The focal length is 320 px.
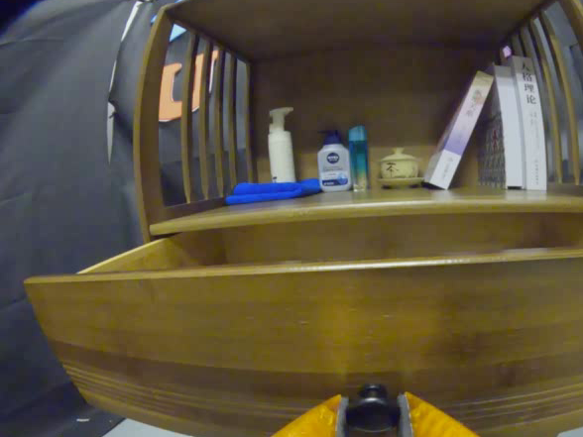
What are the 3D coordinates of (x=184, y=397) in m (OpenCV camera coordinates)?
(-0.074, 0.119, 0.165)

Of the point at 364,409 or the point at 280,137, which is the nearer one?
the point at 364,409

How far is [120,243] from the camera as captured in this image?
3.761ft

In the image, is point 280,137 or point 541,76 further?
point 280,137

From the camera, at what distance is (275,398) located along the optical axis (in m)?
0.150

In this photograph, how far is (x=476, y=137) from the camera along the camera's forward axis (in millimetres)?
554

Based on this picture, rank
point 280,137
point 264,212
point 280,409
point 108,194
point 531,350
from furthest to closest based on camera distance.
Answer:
point 108,194 > point 280,137 > point 264,212 > point 280,409 > point 531,350

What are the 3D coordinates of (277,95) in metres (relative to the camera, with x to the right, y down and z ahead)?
(-0.047, -0.309, 0.667)

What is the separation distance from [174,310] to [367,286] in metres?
0.101

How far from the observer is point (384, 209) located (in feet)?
0.972

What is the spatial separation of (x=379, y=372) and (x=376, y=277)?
0.182 feet

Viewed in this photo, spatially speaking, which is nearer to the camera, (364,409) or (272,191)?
(364,409)

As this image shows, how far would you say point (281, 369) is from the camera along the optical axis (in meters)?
0.147

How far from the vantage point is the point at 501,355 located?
0.117m

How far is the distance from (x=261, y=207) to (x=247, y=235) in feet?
0.164

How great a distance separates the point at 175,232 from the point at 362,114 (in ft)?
1.491

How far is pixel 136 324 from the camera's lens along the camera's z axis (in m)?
0.167

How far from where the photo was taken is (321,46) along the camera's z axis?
605 millimetres

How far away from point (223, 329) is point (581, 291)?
18.0cm

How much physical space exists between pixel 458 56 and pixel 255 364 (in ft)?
2.394

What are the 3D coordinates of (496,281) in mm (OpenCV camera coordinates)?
(87, 29, 116)

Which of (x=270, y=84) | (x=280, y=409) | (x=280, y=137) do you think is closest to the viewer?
(x=280, y=409)

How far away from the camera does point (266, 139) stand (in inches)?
26.94
